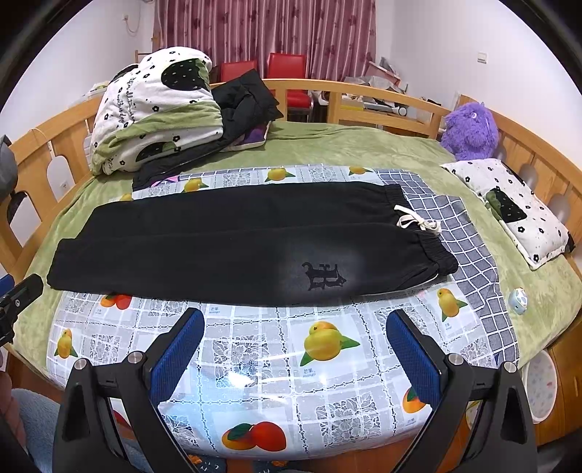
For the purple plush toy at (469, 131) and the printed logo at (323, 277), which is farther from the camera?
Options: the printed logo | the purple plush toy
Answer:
the purple plush toy
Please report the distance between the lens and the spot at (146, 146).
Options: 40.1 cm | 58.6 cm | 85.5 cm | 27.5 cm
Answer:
58.6 cm
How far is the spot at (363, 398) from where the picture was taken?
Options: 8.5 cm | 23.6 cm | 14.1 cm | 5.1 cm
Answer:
23.6 cm
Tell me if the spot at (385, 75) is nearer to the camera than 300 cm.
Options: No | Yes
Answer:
Yes
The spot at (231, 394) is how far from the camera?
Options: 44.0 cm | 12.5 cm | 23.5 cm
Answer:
23.5 cm
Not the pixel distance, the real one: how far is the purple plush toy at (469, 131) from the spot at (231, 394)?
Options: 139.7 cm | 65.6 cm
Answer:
139.7 cm
